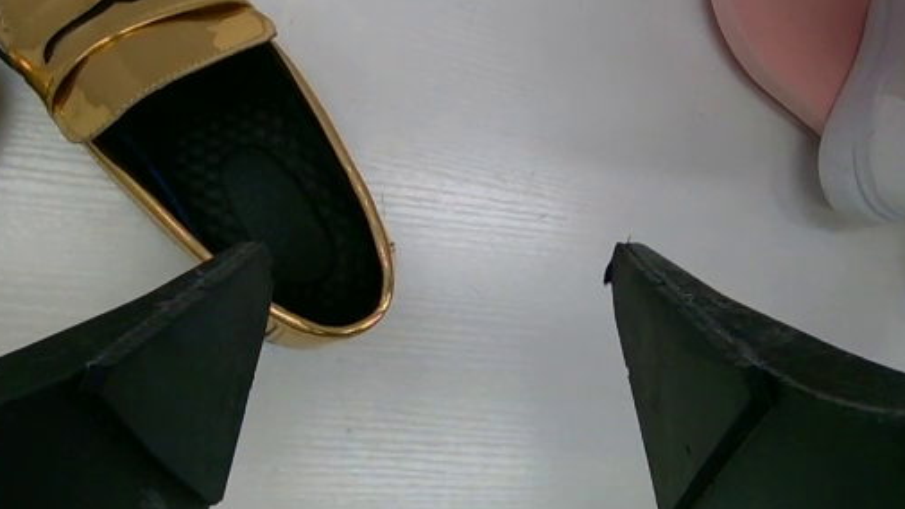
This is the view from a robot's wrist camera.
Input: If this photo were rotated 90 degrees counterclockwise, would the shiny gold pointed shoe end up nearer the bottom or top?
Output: bottom
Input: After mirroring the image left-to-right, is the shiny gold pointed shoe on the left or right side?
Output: right
